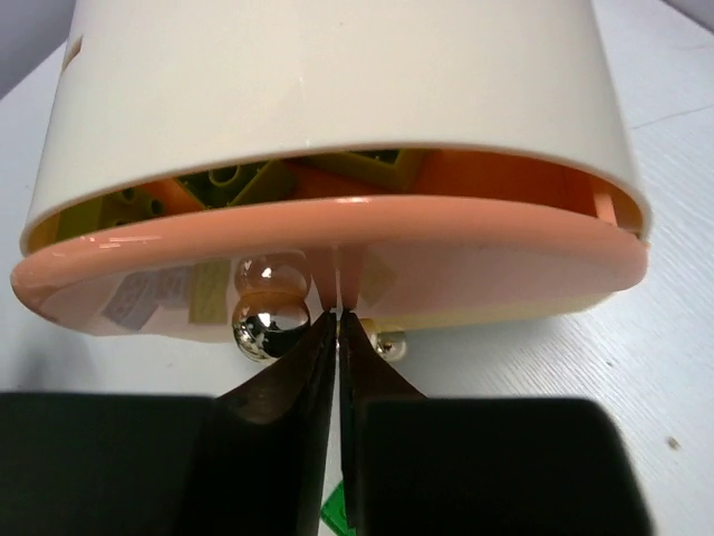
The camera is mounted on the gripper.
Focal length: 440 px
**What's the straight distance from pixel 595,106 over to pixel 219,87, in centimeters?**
9.1

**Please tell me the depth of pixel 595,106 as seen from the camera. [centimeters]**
10.8

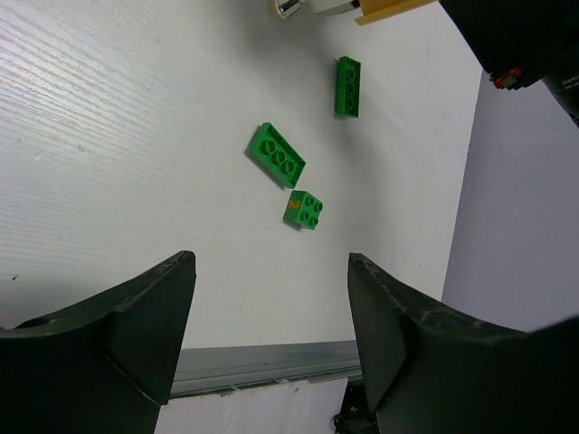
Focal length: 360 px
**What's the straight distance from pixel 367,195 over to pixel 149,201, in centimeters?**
30.6

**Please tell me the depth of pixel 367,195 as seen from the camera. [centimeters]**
48.0

